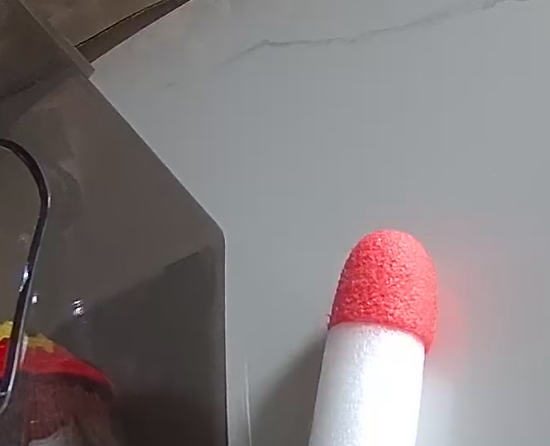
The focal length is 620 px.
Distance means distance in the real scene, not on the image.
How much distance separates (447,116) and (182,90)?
0.607 ft

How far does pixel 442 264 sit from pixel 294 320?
55 millimetres

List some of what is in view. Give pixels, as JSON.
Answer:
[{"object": "smoky clear plastic bin", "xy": [147, 232]}]

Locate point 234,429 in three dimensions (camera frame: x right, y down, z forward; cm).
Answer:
(-1.4, 6.9, 19.9)

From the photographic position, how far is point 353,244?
0.222 meters

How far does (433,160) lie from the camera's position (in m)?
0.226

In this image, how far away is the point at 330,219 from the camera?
235 millimetres

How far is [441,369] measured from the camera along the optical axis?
173 millimetres

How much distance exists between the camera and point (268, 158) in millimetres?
280

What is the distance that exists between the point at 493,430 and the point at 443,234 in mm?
72

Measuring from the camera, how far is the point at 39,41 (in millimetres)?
172

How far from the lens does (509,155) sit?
0.209 metres

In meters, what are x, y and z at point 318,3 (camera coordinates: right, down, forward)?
(0.022, -0.132, 0.353)

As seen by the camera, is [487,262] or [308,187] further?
[308,187]

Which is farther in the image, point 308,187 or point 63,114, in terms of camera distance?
point 308,187

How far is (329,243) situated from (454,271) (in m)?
0.052

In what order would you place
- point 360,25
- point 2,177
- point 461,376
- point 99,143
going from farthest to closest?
point 360,25, point 99,143, point 461,376, point 2,177

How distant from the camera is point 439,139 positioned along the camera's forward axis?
0.762 feet
